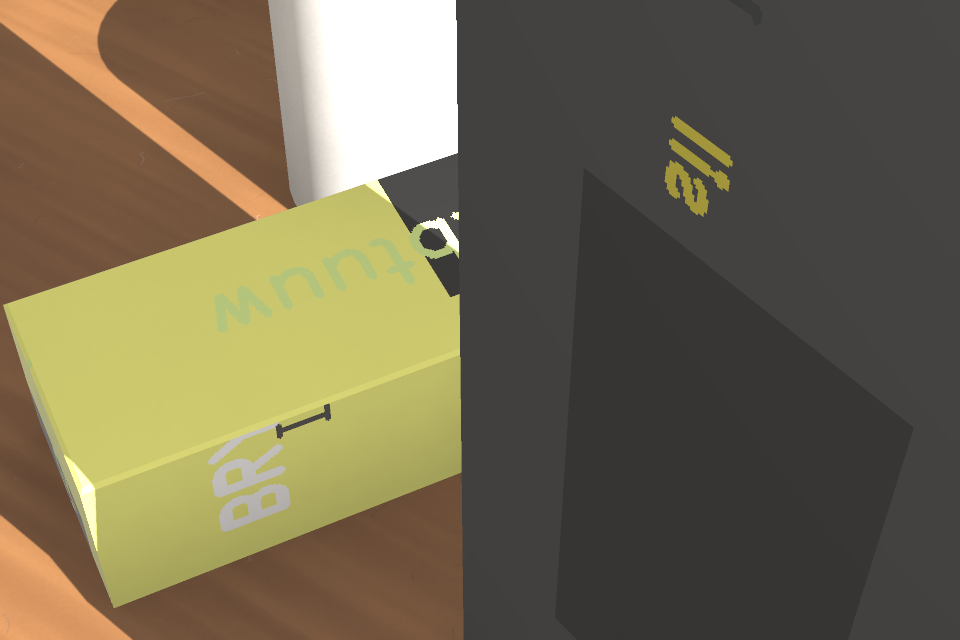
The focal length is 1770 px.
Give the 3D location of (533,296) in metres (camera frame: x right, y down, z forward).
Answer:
(0.007, -0.003, 0.219)

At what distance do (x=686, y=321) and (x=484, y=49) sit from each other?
3.8cm

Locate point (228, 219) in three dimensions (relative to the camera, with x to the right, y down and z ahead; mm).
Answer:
(-57, -23, 399)

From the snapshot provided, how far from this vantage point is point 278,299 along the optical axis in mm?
332

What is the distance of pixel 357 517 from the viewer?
34.6 centimetres

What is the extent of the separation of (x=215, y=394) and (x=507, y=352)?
0.324 feet

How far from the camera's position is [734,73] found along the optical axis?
0.542 feet

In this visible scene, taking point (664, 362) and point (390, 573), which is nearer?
point (664, 362)

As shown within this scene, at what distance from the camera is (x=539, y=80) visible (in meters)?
0.193

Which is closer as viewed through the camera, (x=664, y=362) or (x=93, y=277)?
(x=664, y=362)

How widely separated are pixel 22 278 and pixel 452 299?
110 millimetres

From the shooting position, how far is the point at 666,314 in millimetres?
197

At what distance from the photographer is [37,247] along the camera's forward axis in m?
0.393

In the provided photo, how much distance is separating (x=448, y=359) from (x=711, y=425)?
126 mm

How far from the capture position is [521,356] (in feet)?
0.757

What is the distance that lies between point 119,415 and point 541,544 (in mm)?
94

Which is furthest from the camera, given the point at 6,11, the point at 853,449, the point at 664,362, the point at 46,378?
the point at 6,11

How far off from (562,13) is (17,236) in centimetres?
24.0

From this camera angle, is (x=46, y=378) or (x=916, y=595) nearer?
(x=916, y=595)

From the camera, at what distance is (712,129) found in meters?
0.172

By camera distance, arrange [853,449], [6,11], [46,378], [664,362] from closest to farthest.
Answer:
1. [853,449]
2. [664,362]
3. [46,378]
4. [6,11]

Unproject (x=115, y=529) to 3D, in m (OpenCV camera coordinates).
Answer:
(-0.065, 0.037, 0.315)

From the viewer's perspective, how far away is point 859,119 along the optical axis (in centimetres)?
15.5
